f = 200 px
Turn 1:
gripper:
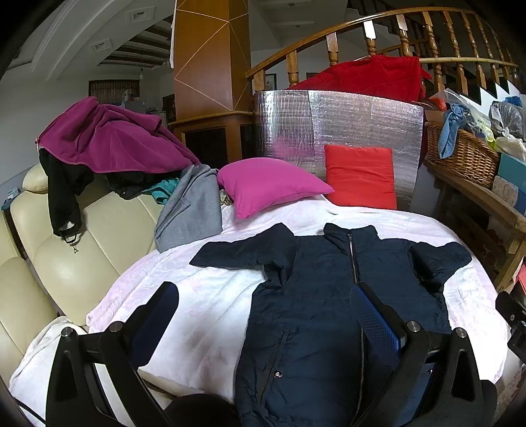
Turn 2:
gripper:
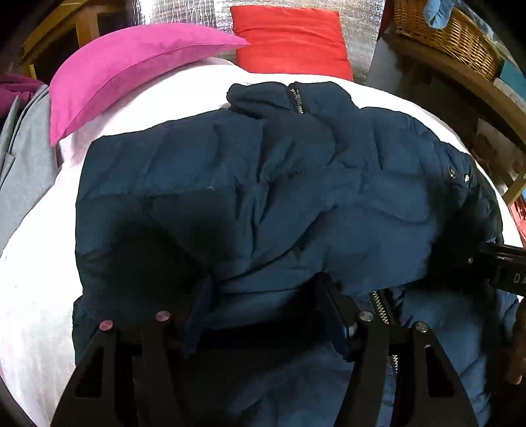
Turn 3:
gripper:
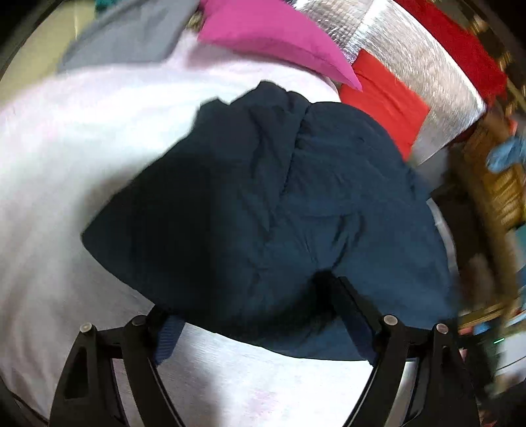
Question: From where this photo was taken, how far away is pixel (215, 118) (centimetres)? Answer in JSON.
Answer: {"answer_cm": 15.4}

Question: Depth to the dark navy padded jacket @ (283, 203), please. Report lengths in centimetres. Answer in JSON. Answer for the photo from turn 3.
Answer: {"answer_cm": 13.4}

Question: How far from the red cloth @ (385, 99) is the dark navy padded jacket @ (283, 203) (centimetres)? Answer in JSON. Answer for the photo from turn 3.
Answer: {"answer_cm": 75.8}

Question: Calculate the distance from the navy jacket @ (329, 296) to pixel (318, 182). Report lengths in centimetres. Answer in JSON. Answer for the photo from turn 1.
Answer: {"answer_cm": 47.0}

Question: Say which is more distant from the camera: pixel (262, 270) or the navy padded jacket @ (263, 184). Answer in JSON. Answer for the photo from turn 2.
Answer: {"answer": "navy padded jacket @ (263, 184)"}

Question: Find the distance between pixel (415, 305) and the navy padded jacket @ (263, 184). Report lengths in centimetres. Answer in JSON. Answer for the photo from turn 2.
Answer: {"answer_cm": 15.3}

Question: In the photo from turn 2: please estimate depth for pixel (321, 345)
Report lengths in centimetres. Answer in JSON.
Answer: {"answer_cm": 10.7}

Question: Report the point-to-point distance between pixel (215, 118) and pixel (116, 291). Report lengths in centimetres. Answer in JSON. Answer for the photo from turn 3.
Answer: {"answer_cm": 15.5}

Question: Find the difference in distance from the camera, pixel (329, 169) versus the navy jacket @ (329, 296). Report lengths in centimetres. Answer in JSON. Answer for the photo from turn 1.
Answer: {"answer_cm": 59.1}

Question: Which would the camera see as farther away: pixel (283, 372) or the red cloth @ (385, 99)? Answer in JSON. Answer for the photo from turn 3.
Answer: {"answer": "red cloth @ (385, 99)"}

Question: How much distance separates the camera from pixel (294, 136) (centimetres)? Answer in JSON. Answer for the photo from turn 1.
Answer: {"answer_cm": 106.4}

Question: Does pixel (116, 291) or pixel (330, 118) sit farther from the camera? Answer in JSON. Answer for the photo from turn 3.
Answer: {"answer": "pixel (330, 118)"}

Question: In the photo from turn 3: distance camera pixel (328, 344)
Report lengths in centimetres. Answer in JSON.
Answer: {"answer_cm": 11.0}

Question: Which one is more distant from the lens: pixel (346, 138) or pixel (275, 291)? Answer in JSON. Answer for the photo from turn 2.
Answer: {"answer": "pixel (346, 138)"}

